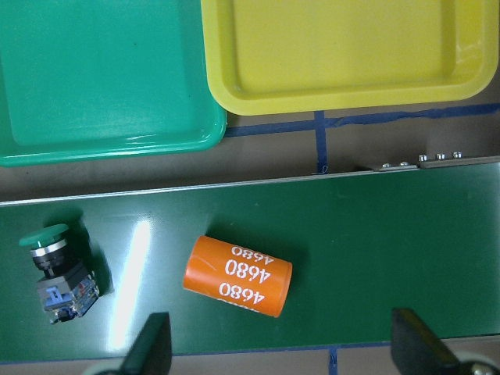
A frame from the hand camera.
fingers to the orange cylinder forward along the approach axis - 0.12 meters.
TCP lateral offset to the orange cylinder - 0.02 meters left.
